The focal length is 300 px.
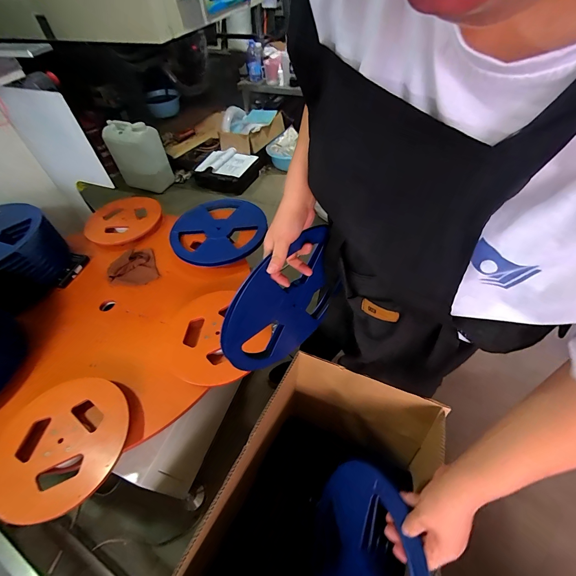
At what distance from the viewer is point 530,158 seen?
0.17m

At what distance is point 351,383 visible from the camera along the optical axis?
0.73m

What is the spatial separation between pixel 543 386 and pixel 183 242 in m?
0.90

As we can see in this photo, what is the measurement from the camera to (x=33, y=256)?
82.9 cm

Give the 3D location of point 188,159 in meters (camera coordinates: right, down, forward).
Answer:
(-0.634, -0.819, 1.944)

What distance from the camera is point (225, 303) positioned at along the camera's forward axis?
2.667 ft

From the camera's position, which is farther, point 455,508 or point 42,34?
point 42,34

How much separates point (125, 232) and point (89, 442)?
64.7cm

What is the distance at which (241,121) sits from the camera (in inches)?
76.55

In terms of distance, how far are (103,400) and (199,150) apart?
172.8cm

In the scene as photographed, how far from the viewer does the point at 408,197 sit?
0.24 metres

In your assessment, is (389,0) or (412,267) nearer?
(389,0)

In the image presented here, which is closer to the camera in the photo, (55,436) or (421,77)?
(421,77)

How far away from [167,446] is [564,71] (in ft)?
2.86

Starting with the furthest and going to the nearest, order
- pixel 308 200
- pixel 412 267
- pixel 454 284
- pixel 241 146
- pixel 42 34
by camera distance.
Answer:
pixel 241 146
pixel 42 34
pixel 308 200
pixel 412 267
pixel 454 284

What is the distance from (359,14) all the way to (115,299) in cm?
90.3

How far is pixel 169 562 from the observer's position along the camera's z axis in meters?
0.87

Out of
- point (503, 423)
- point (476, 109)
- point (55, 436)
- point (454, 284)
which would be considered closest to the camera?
point (476, 109)

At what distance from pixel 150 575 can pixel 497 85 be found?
1250mm

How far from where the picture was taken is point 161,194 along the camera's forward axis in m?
1.78

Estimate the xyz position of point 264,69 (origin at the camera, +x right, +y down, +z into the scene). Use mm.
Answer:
(-143, -1331, 1854)

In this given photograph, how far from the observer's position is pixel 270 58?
187.2 cm

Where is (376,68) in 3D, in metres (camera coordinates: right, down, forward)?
(0.064, -0.160, 0.221)
